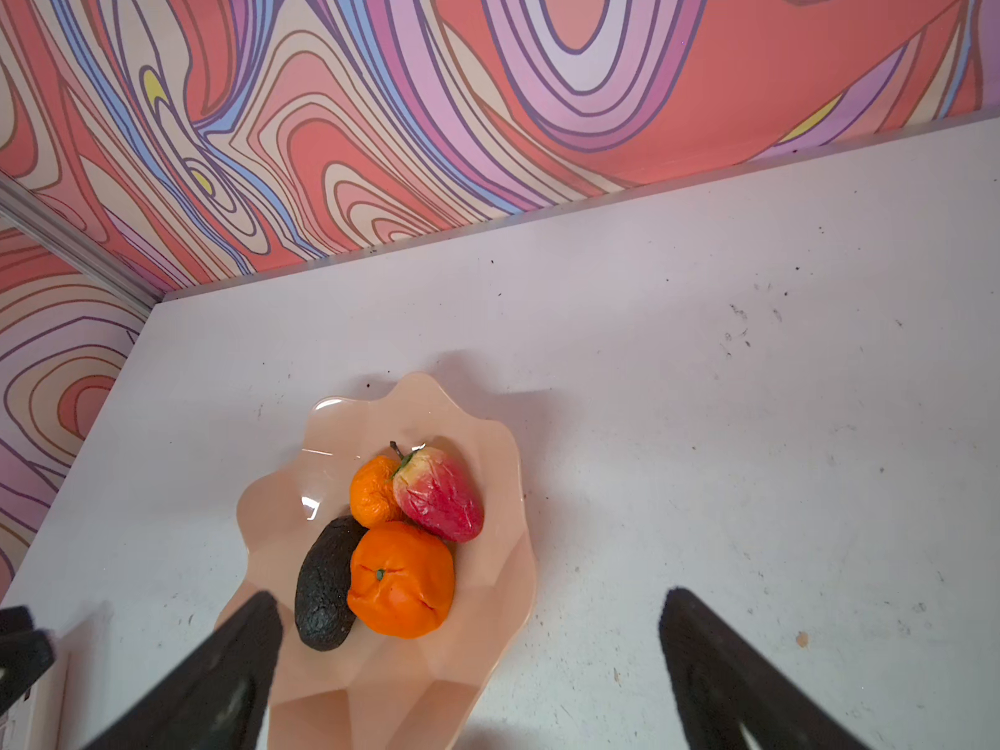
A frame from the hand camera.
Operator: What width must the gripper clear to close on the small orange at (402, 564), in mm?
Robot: about 73 millimeters
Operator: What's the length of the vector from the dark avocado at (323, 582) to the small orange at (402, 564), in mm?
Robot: about 72 millimeters
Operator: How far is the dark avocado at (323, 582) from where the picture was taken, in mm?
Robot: about 306 millimeters
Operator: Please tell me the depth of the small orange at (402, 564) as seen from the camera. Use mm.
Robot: about 278 millimeters
